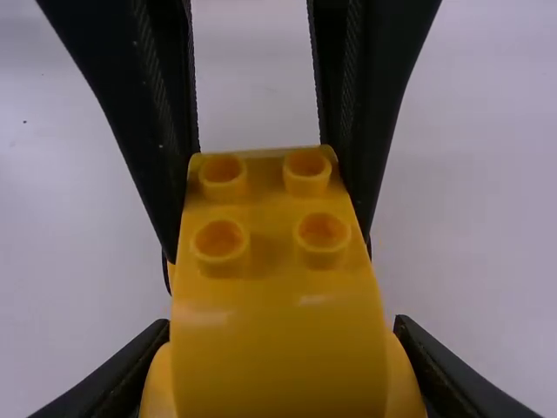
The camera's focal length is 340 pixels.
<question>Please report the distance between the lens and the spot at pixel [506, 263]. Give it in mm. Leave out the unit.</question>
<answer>125</answer>
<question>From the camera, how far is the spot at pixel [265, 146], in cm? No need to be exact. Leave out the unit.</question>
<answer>17</answer>
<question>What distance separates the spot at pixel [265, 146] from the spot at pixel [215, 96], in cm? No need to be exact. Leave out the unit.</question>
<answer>6</answer>
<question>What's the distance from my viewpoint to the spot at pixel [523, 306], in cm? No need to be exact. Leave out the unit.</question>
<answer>11</answer>
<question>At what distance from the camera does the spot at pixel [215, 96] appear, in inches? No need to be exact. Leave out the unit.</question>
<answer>8</answer>
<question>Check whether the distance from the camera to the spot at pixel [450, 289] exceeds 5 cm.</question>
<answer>yes</answer>
